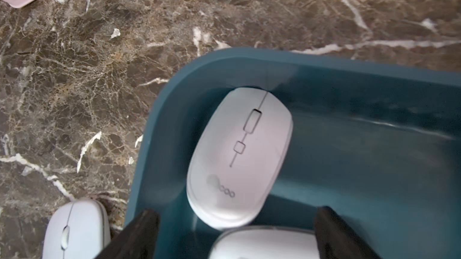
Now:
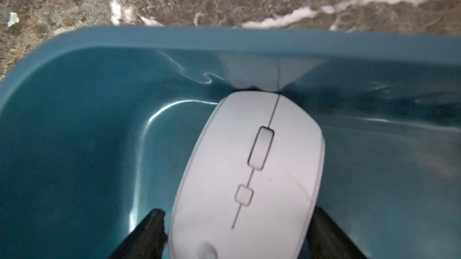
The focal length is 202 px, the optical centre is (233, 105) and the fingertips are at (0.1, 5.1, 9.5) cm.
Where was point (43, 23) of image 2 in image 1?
[139, 38]
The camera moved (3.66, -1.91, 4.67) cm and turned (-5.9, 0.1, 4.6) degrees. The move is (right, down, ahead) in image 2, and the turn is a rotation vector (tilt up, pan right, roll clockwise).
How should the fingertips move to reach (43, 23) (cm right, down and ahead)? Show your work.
In image 1: (139, 38)
Lens distortion: small
With the camera's turn undone = (139, 38) rotated by (5.9, -0.1, -4.6) degrees = (129, 22)
Shift in x = 129 - 43 = 86 px
Pixels from centre = 129 - 233 = -104 px
Depth = (focal length * move right - pixels from centre * move ahead) / shift = (202 * 3.66 - (-104) * 4.67) / 86 = (739.32 - (-485.68)) / 86 = 1225 / 86 = 14.2 cm
Right of the camera ~ -13.4 cm
Down from the camera ~ -5.4 cm
Offset = (right, down, depth) - fingertips = (-13.4, -5.4, 14.2) - (0.1, 5.1, 9.5) = (-13.5, -10.5, 4.7) cm
Would closing now pinch that exact spot? no
